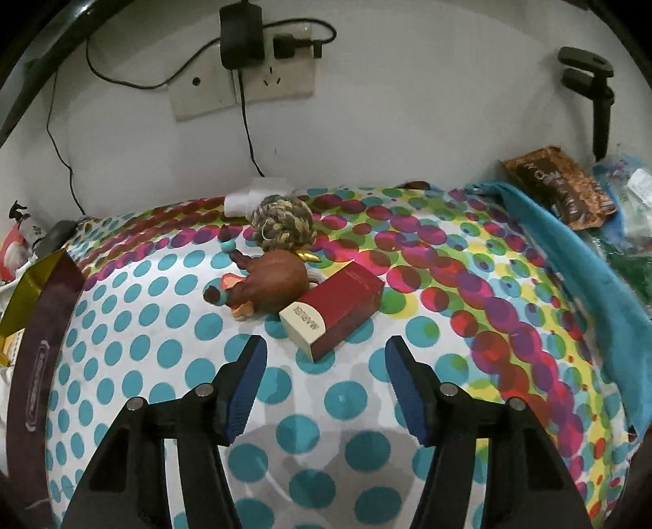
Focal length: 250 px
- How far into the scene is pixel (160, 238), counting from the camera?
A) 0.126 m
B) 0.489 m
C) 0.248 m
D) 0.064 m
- C
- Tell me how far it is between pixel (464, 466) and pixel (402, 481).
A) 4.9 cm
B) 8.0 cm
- B
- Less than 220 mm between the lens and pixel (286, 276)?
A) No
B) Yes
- B
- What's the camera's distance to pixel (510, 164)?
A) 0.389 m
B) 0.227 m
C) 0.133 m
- B
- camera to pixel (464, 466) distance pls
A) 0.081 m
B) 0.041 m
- B
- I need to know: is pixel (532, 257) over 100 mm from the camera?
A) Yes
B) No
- A
